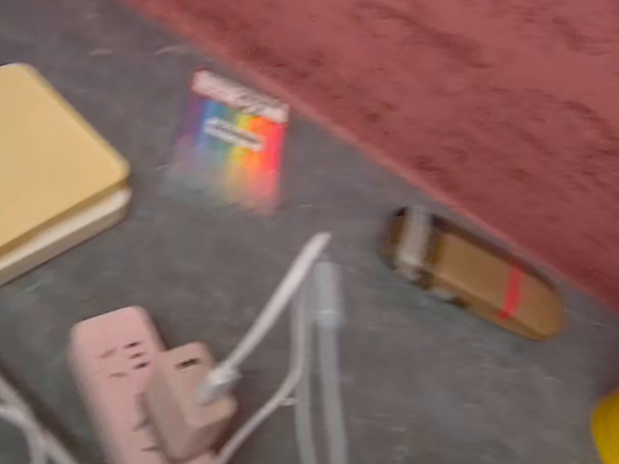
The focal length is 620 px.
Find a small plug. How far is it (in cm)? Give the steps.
Position in the image: (187, 418)
Endpoints: (164, 351), (208, 450)
Span in pixels = √((208 − 164)² + (450 − 351)²) = 108 px
Physical span ≈ 5.1 cm
Depth = focal length × physical span / span in pixels = 620 × 5.1 / 108 = 29.3 cm
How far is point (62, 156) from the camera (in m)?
0.42
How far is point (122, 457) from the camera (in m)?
0.32
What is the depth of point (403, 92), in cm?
60.0
